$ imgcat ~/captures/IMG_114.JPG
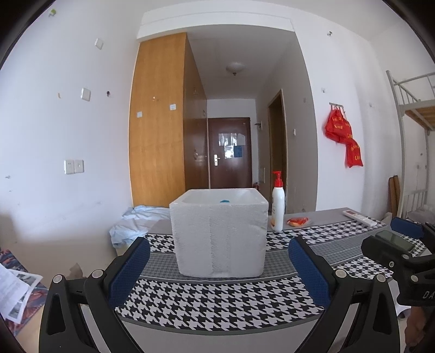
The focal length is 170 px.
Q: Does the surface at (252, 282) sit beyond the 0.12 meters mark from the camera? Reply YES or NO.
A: YES
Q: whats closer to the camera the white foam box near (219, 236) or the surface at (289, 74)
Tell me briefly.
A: The nearer one is the white foam box near (219, 236).
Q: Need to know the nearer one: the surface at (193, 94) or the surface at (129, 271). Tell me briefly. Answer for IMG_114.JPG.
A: The surface at (129, 271), by the look of it.
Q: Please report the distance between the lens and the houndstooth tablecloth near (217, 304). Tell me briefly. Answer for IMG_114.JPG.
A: 0.239 meters from the camera.
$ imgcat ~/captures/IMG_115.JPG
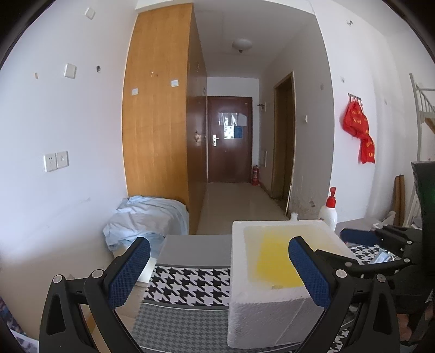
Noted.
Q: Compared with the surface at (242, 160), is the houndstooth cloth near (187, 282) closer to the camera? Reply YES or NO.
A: YES
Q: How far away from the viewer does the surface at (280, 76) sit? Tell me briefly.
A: Estimated at 2.092 meters.
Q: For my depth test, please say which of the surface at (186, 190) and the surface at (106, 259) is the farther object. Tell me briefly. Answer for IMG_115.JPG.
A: I think the surface at (186, 190).
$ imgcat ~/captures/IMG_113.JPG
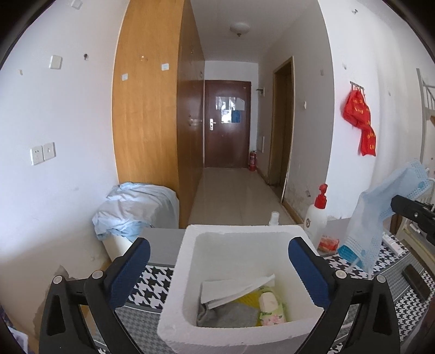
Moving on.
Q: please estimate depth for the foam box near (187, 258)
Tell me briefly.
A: 0.182 meters or so.
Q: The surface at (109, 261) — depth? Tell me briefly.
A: Somewhere near 1.088 meters.
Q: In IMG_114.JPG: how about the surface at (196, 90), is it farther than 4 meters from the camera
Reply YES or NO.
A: NO
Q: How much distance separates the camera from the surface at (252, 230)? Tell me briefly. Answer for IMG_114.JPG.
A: Roughly 0.288 meters from the viewpoint.
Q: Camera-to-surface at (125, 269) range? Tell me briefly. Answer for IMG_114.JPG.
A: About 0.073 meters.
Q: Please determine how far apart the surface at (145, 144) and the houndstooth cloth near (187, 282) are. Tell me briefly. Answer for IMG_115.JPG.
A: Looks like 1.235 meters.
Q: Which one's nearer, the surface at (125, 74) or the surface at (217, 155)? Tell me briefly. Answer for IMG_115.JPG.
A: The nearer one is the surface at (125, 74).
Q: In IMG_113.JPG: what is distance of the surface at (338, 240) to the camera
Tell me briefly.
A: Depth: 0.378 meters.
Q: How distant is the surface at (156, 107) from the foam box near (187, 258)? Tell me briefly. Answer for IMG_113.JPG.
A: roughly 1.259 meters
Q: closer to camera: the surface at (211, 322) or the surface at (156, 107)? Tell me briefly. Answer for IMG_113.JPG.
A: The surface at (211, 322), it seems.
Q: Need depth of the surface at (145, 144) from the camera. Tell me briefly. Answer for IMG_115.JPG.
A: Somewhere near 1.275 meters.
